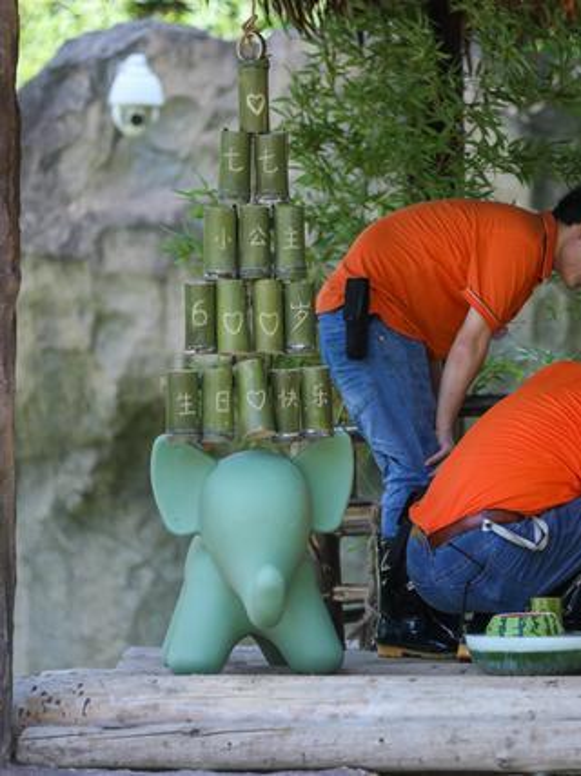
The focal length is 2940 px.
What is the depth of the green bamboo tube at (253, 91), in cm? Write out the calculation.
Edge pixels: (252, 59), (254, 133)
True span ≈ 18.5 cm
Apparent span = √((254 - 252)² + (133 - 59)²) = 74 px
Depth = focal length · true span / apparent span = 2940 · 18.5 / 74 = 735.0 cm
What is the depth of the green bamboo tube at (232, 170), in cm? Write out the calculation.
Edge pixels: (234, 130), (234, 202)
True span ≈ 17.9 cm
Apparent span = 202 - 130 = 72 px
Depth = focal length · true span / apparent span = 2940 · 17.9 / 72 = 730.9 cm
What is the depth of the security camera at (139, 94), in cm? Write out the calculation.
Edge pixels: (135, 52), (135, 136)
True span ≈ 39.9 cm
Apparent span = 136 - 52 = 84 px
Depth = focal length · true span / apparent span = 2940 · 39.9 / 84 = 1396.5 cm
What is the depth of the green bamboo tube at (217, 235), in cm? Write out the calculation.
Edge pixels: (219, 203), (220, 277)
True span ≈ 18.1 cm
Apparent span = √((220 - 219)² + (277 - 203)²) = 74 px
Depth = focal length · true span / apparent span = 2940 · 18.1 / 74 = 719.1 cm
